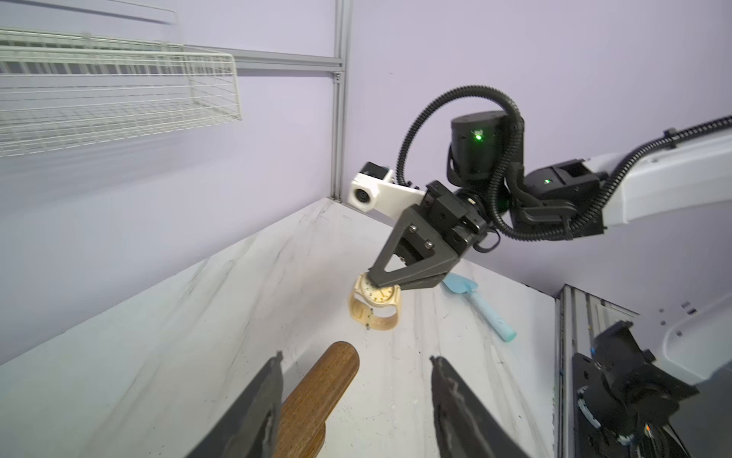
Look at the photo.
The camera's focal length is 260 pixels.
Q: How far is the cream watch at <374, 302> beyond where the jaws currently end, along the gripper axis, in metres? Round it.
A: 0.11 metres
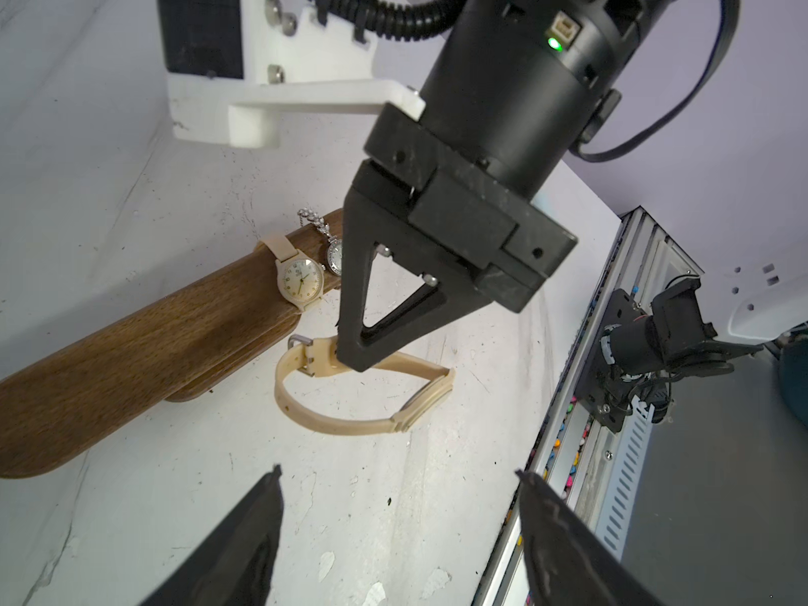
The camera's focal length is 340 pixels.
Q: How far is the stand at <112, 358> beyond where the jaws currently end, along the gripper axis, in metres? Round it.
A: 0.09 metres
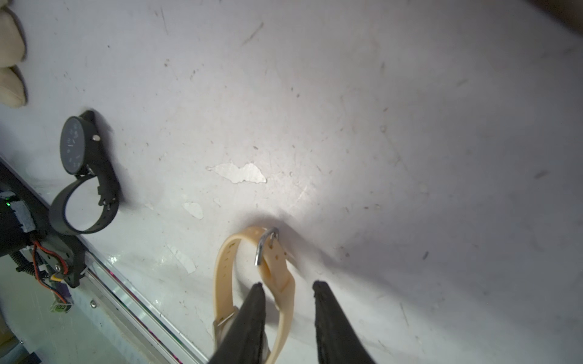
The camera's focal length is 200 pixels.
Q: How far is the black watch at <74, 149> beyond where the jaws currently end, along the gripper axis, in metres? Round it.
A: 0.08 metres
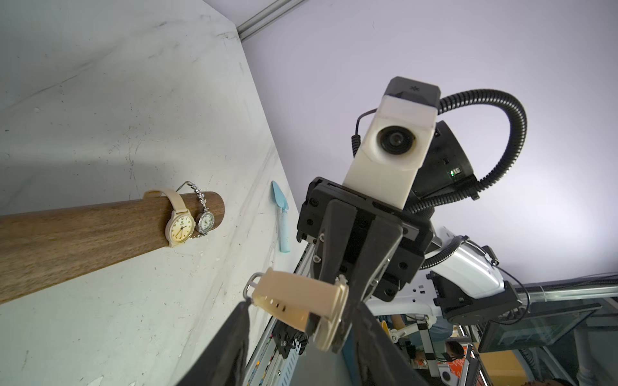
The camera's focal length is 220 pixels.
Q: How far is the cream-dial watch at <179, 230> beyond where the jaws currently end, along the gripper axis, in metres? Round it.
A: 0.13 metres
